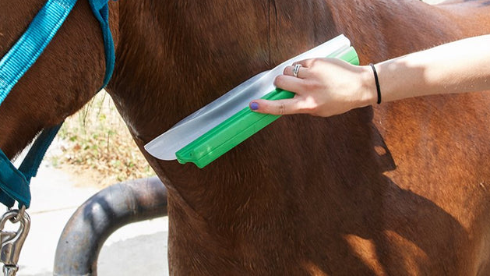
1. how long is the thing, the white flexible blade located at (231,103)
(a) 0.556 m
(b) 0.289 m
(b) 0.289 m
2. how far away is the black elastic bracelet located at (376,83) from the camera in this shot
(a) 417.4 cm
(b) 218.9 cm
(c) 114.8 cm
(c) 114.8 cm
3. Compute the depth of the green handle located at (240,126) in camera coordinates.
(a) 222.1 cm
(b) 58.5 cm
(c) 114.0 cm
(c) 114.0 cm
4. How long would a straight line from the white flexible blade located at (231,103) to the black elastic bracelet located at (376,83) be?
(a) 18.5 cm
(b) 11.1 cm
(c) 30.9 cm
(a) 18.5 cm
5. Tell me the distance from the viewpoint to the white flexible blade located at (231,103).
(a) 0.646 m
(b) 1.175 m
(b) 1.175 m
